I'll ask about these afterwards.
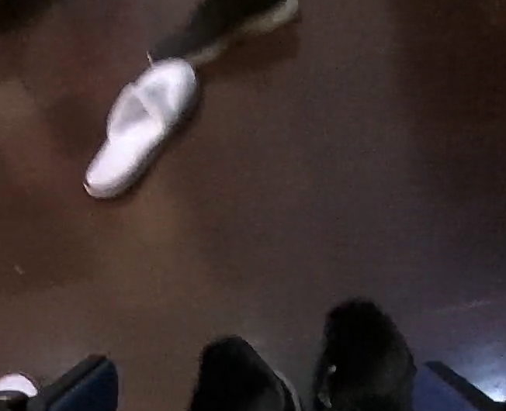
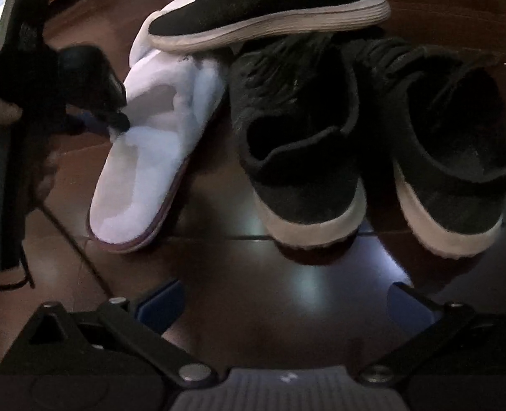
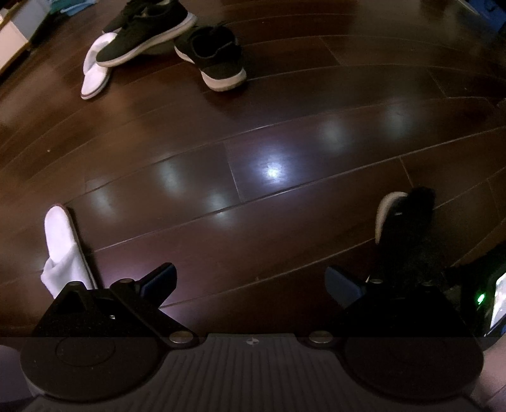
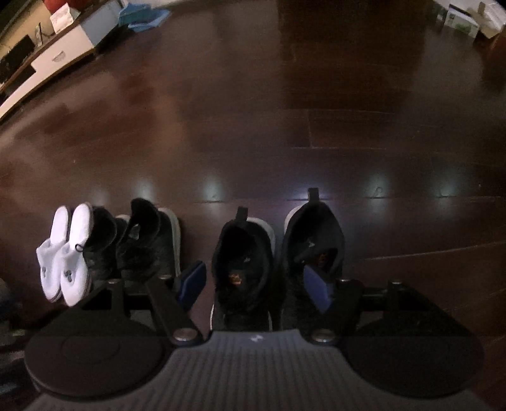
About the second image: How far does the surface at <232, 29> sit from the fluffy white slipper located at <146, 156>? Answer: It's about 144 millimetres.
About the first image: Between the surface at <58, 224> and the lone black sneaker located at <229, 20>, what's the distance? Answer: roughly 414 millimetres
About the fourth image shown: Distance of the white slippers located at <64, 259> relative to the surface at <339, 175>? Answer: About 652 millimetres, straight-line.
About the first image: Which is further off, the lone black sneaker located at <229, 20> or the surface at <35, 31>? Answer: The surface at <35, 31> lies farther out.
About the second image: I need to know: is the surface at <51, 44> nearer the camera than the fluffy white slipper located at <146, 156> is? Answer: no
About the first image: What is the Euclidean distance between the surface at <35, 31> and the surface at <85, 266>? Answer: Just about 826 millimetres.
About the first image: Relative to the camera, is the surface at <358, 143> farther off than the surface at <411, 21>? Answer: no
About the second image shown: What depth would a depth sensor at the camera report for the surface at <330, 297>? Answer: Its depth is about 205 millimetres.
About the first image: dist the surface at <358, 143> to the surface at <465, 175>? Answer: roughly 142 millimetres
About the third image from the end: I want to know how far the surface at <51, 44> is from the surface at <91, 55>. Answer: roughly 699 millimetres
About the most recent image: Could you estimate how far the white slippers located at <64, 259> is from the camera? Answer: Maybe 433 millimetres.
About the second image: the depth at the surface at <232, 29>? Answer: 258 millimetres or so.
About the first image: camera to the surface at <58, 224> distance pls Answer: It's about 753 millimetres away.
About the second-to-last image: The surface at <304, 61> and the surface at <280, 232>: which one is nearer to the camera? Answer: The surface at <280, 232> is closer to the camera.
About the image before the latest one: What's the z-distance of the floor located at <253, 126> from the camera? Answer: I'd estimate 401 millimetres.
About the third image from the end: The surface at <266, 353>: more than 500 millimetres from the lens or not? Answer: no
